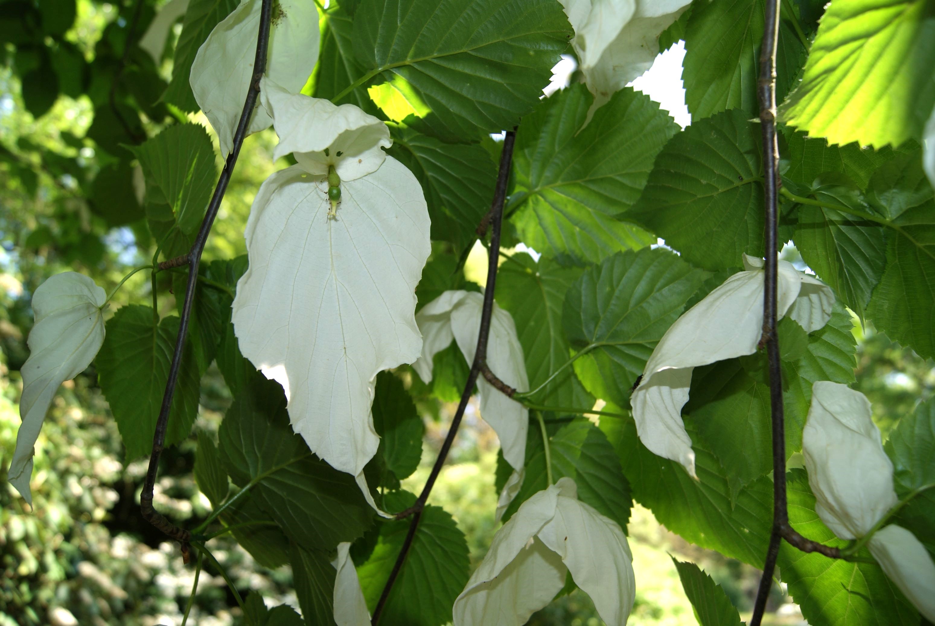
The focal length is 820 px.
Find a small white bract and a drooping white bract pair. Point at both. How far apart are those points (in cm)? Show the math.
Small white bract: pixel (54, 357), depth ≈ 36.2 cm
Drooping white bract pair: pixel (333, 272), depth ≈ 33.4 cm
Gap across the image ≈ 13.3 cm
Depth gap = 36.2 - 33.4 = 2.8 cm
Total distance = sqrt(gap across the image^2 + depth gap^2) = sqrt(13.3^2 + 2.8^2) = 13.6 cm
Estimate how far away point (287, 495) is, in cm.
41.6
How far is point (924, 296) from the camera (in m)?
0.376
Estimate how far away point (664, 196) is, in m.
0.406
